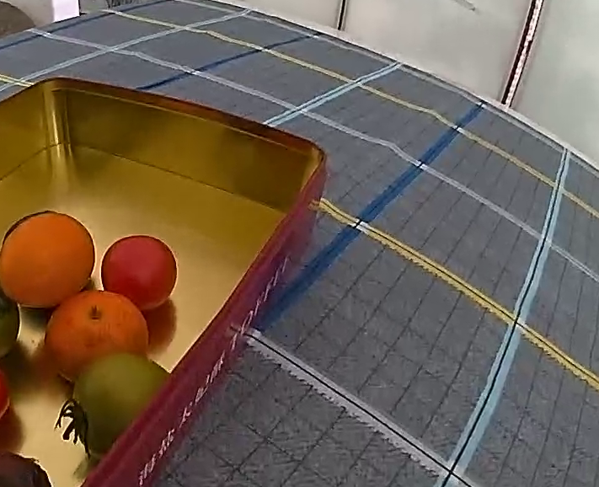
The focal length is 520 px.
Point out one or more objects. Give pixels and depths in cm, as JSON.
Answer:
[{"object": "gold-lined red tin", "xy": [237, 303], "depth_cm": 16.0}, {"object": "plaid tablecloth", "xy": [531, 379], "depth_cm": 23.6}]

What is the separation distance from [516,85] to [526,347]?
0.720 metres

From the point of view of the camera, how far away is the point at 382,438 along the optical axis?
0.625 ft

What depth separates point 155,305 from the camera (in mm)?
198

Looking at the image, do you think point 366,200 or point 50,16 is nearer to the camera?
point 366,200

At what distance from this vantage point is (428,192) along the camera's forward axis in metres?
0.346

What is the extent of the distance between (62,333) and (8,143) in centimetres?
15.7

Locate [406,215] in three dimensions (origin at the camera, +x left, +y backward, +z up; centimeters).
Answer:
(-6.6, -31.5, 1.9)

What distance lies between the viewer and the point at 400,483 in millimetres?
177

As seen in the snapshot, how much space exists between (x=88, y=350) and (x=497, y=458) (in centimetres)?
17.0

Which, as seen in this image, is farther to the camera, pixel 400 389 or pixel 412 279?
pixel 412 279

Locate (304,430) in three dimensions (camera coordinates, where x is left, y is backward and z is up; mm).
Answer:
(-4, -186, -69)

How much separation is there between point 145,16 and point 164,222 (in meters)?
0.417

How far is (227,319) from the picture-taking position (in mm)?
155

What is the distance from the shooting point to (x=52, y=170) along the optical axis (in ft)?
0.918

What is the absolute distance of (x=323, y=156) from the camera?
24.3 cm

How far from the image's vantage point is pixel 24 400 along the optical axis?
165mm

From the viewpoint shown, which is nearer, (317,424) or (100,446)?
(100,446)
